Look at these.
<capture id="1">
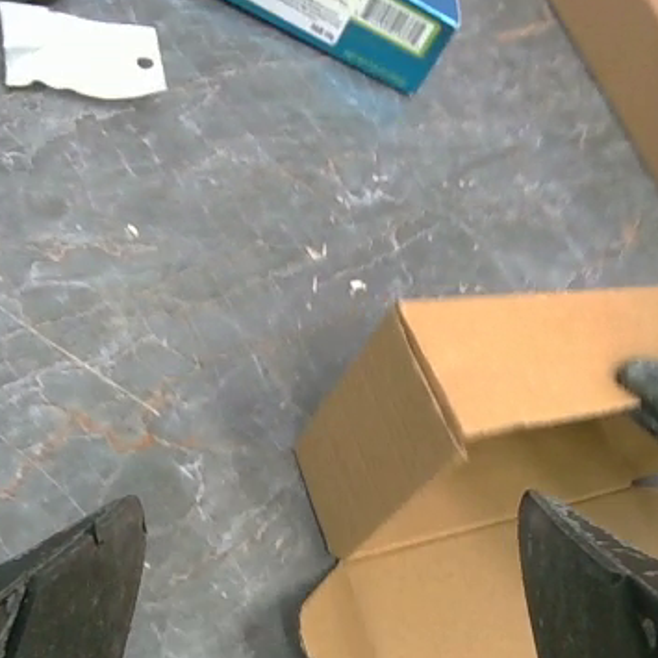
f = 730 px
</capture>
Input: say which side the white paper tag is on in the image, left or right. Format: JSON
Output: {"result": "left"}
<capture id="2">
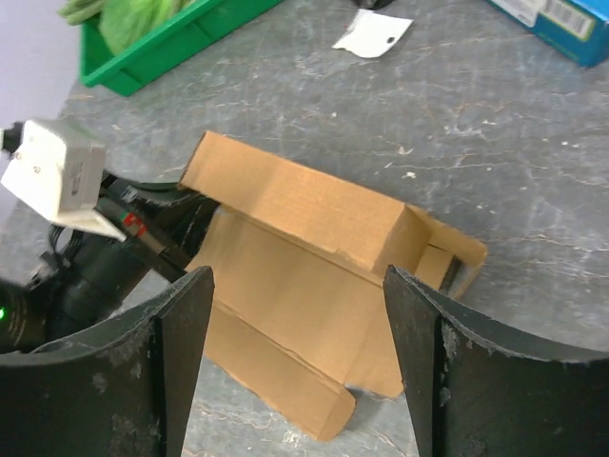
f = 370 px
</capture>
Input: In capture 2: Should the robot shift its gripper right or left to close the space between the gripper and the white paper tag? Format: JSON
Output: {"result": "right"}
